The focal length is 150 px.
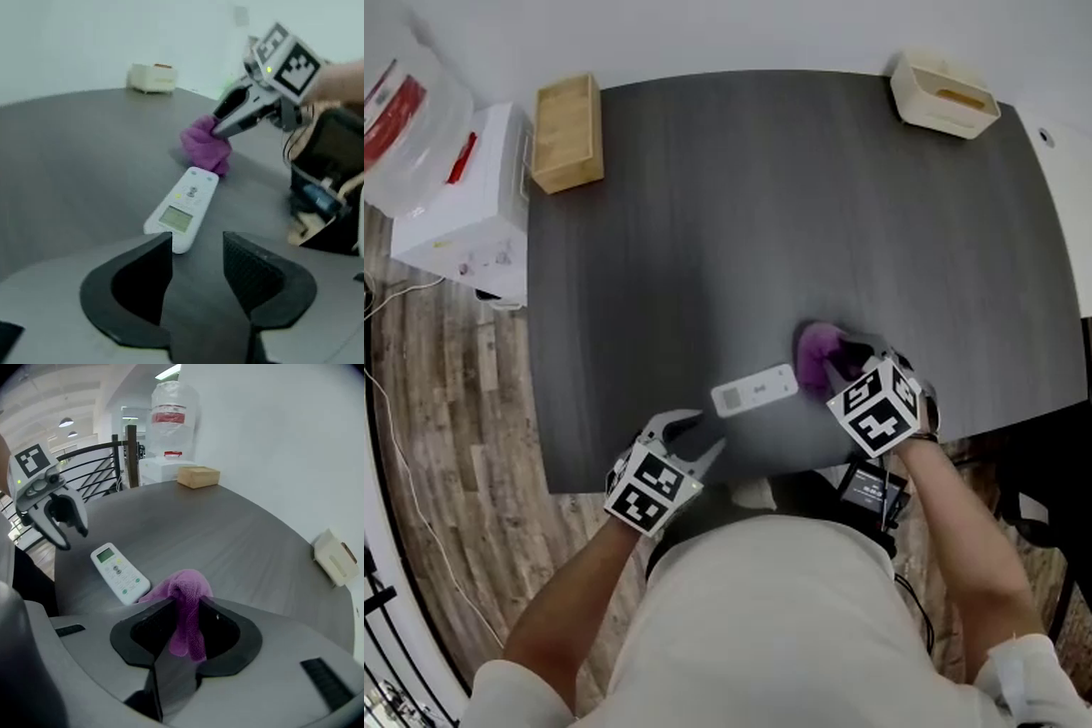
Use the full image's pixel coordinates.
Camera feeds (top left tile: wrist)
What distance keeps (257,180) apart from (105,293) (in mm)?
305

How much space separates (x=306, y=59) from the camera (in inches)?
4.40

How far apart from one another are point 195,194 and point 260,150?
1.031ft

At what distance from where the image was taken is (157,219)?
160mm

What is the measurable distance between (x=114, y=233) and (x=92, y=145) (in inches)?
7.33

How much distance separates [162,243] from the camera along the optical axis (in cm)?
8.9

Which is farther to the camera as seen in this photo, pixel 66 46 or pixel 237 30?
pixel 237 30

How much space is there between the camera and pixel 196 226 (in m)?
0.16

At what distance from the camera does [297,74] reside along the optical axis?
0.419 ft

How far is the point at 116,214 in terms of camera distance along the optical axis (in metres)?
0.17

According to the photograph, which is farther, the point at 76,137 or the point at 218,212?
the point at 76,137

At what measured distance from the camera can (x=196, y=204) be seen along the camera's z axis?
0.18 meters

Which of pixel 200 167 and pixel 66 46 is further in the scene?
pixel 66 46

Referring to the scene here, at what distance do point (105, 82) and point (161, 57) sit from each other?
1.222 feet

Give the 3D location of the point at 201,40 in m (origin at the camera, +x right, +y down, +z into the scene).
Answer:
(0.127, -1.024, 0.849)

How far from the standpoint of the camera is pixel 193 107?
609 mm

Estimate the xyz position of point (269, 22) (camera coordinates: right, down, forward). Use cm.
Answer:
(84.6, -154.8, 89.8)
